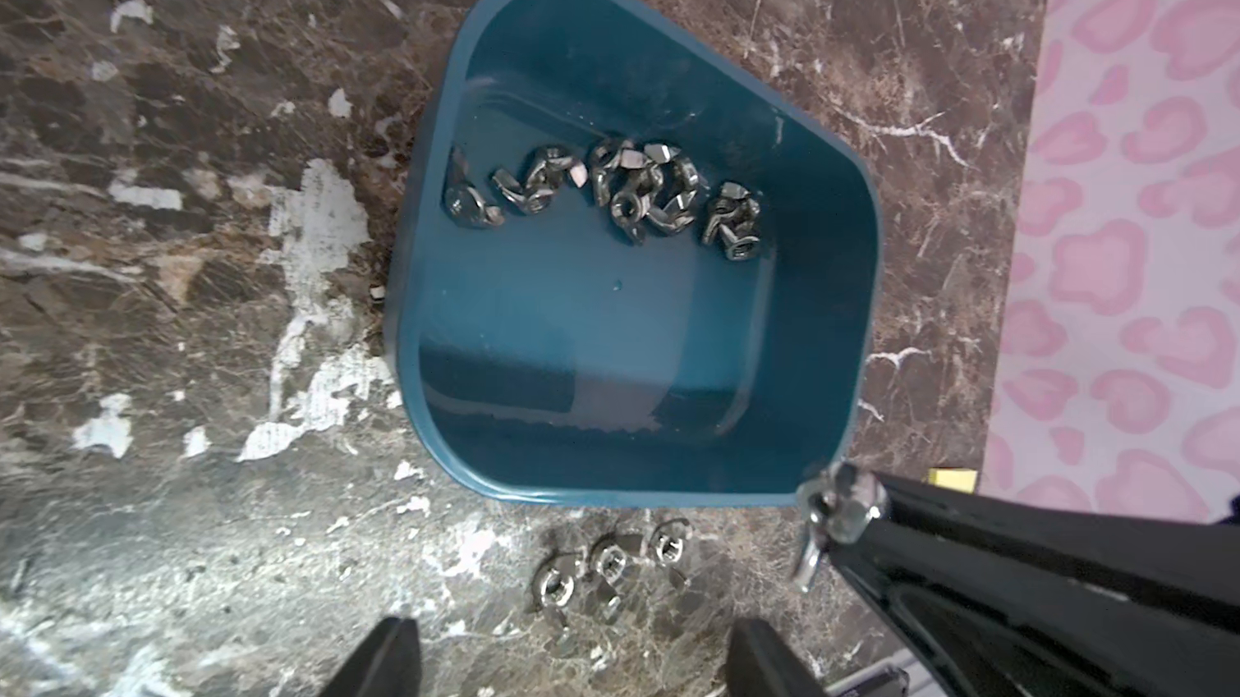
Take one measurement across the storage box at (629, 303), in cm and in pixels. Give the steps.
Physical size ≈ 16.4 cm
Edge pixels: (595, 505), (676, 26)
Size in pixels = sqrt((676 - 595)^2 + (505 - 26)^2) = 486 px
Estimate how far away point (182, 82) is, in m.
0.175
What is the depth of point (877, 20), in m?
0.380
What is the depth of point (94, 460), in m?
0.172
